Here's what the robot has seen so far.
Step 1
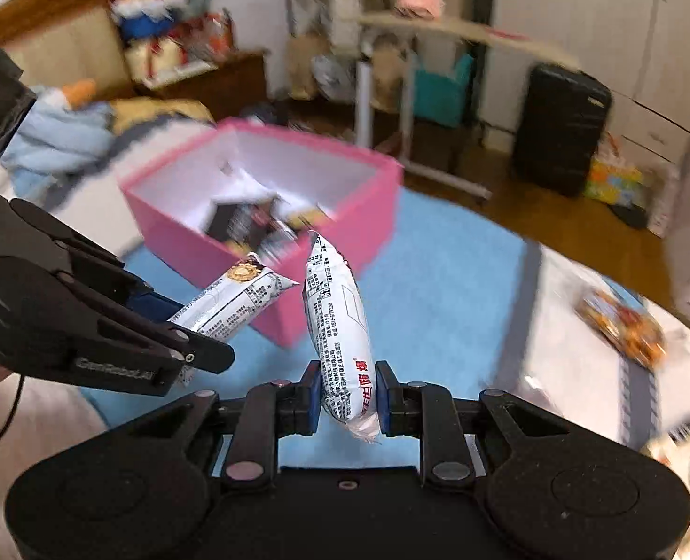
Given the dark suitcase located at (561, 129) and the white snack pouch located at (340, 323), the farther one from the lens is the dark suitcase.
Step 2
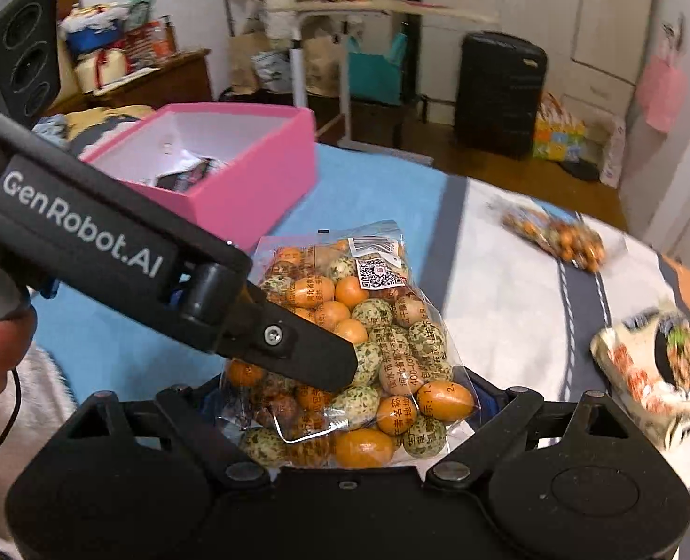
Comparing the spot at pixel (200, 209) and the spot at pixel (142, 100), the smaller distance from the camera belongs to the spot at pixel (200, 209).
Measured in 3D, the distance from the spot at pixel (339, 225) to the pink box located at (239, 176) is 14 centimetres.
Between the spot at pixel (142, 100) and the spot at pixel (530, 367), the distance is 126 centimetres.
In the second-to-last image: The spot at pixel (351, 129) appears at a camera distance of 161 centimetres.
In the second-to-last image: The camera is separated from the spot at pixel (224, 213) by 45 centimetres.
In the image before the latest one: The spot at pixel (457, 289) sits 39 centimetres from the camera.
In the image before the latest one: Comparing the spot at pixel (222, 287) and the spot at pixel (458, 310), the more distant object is the spot at pixel (458, 310).
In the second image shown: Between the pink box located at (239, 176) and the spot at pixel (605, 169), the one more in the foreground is the pink box located at (239, 176).
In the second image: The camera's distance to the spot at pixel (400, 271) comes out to 15 centimetres.
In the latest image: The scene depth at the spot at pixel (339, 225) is 41 centimetres.
